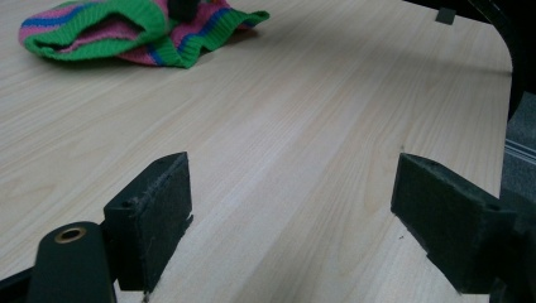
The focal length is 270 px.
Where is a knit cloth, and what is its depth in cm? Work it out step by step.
Position in the image: (94, 28)
Opposite edges: (19, 34), (231, 34)
Span in pixels = 231 − 19 = 212 px
Actual span ≈ 18.6 cm
Distance = focal length × actual span ÷ span in pixels = 270 × 18.6 ÷ 212 = 23.7 cm
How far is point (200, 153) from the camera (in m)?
0.19
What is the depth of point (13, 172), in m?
0.17
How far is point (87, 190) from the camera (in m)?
0.17
